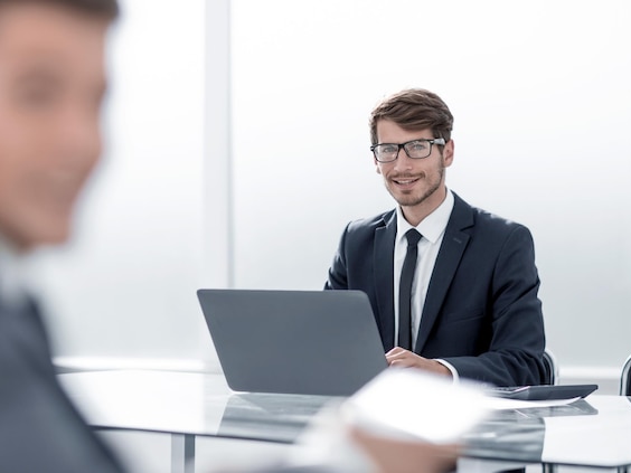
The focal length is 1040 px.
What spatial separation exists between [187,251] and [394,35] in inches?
62.2

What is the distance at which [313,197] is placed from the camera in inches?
208

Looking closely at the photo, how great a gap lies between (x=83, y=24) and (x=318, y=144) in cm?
473

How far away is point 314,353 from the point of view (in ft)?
7.57

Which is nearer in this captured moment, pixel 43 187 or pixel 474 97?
pixel 43 187

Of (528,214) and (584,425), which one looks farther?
(528,214)

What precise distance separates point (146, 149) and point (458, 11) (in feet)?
6.02

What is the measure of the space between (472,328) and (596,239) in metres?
1.89

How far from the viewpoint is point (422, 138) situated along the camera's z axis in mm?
3291

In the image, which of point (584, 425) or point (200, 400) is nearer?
point (584, 425)

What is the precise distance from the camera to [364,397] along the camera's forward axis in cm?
62

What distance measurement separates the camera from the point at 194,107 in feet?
18.2

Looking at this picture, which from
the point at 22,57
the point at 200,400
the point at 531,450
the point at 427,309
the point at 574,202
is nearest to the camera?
the point at 22,57

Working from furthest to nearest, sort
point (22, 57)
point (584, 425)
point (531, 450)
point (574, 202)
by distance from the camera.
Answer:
point (574, 202) > point (584, 425) > point (531, 450) > point (22, 57)

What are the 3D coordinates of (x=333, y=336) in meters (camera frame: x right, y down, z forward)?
(0.04, 0.22, 2.26)

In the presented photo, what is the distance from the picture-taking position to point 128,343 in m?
5.63

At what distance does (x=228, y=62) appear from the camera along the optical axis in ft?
17.7

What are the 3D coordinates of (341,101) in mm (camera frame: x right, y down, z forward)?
(131, -674, 5188)

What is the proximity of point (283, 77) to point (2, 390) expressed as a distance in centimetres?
491

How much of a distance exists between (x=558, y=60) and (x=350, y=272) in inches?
75.7

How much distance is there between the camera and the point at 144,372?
11.3 ft

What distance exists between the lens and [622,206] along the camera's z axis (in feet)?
15.3

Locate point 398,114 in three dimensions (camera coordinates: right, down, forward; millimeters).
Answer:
(262, -383, 3276)
